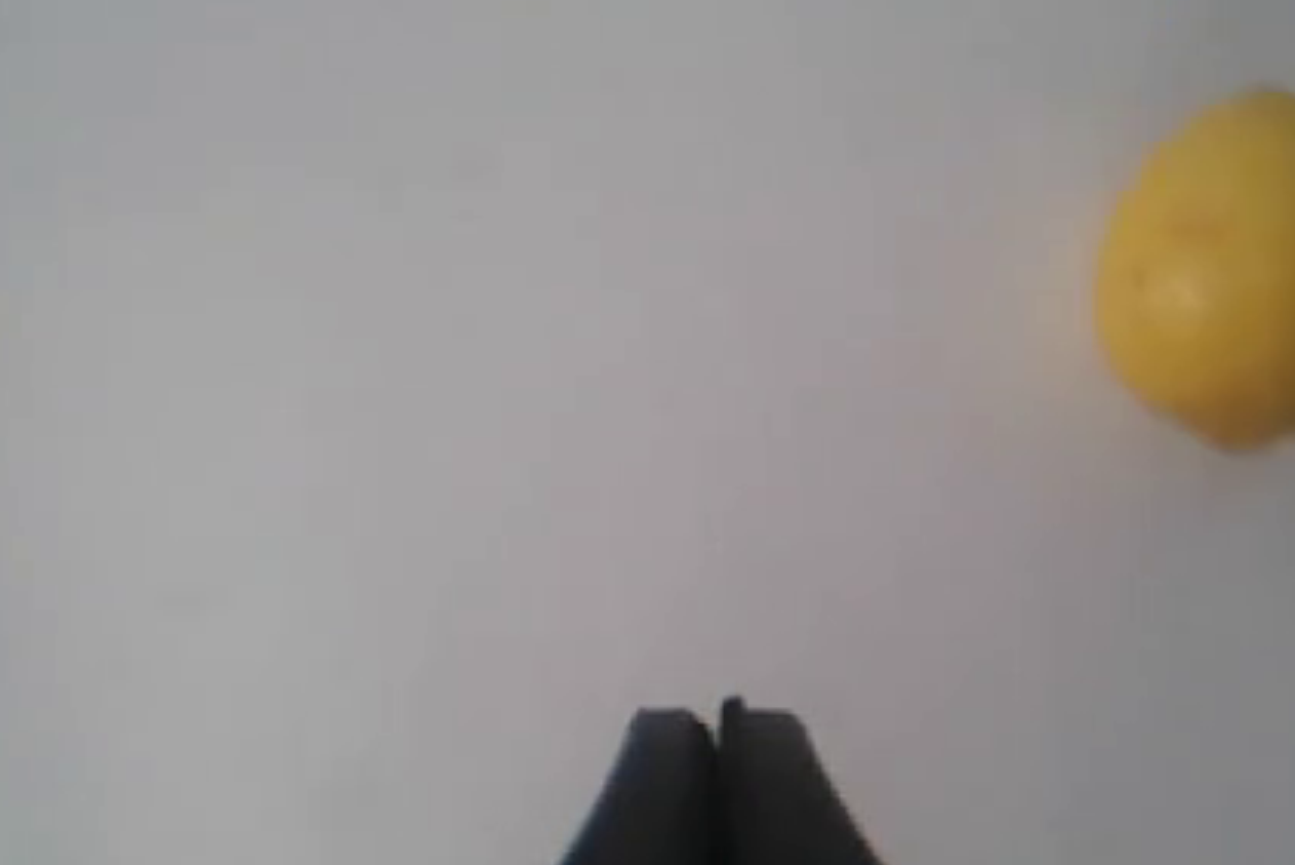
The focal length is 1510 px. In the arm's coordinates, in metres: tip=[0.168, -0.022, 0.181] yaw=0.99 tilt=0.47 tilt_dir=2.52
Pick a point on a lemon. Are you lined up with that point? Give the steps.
Lemon: at (1262, 263)
Where the gripper would land: (684, 684)
Offset right in the image ≈ 0.091 m
Offset up in the image ≈ 0.071 m
Image right, in the arm's axes = (cos(yaw), sin(yaw)) = (cos(0.99), sin(0.99)) = (0.549, 0.836)
Image up, in the arm's axes = (-sin(yaw), cos(yaw)) = (-0.836, 0.549)
Move = offset right × image right + offset up × image up = 0.091 × (0.549, 0.836) + 0.071 × (-0.836, 0.549) = (-0.009, 0.115) m
Goal = tip + move = (0.168, -0.022) + (-0.009, 0.115) = (0.159, 0.093) m
Distance to move = √((-0.009)² + 0.115²) = 0.115 m
Lined up (within 0.02 m)? 0.115 ≥ 0.02, so no
